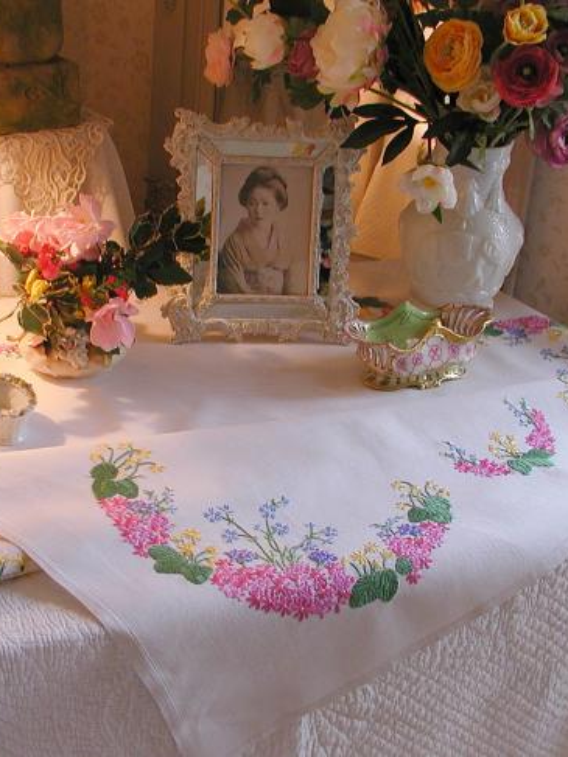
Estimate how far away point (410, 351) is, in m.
1.203
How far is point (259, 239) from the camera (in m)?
1.242
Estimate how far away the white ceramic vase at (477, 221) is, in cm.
129.4
